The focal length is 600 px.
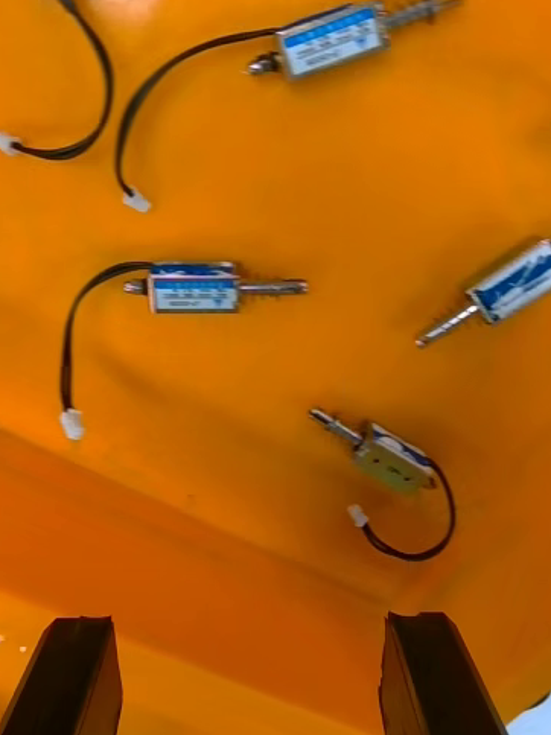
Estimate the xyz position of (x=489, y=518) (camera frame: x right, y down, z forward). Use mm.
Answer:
(90, 63, 255)

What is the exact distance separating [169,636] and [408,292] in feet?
0.48

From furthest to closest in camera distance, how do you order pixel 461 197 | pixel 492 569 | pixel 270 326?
1. pixel 492 569
2. pixel 270 326
3. pixel 461 197

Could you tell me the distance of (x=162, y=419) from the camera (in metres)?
0.23

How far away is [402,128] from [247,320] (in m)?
0.08

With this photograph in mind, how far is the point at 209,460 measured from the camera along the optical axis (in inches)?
9.63

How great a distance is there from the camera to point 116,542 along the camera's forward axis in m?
0.23

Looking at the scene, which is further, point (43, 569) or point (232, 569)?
point (232, 569)

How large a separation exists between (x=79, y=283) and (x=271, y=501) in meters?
0.12

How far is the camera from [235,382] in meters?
0.23

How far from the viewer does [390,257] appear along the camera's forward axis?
206mm

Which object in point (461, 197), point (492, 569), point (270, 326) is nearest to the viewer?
point (461, 197)

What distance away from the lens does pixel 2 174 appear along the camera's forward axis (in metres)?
0.19

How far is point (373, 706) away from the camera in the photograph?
236 millimetres

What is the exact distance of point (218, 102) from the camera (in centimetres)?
18.1

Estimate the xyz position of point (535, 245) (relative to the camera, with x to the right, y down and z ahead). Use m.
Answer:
(0.083, -0.039, 0.193)

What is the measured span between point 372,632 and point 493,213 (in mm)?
184

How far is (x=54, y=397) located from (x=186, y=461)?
5.8cm

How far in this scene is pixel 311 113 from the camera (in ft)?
0.60

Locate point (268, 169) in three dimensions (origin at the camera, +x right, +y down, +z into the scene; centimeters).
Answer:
(-0.2, -6.4, 19.1)

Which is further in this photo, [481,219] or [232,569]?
[232,569]

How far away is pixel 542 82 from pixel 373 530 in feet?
0.60

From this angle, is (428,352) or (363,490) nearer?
(428,352)
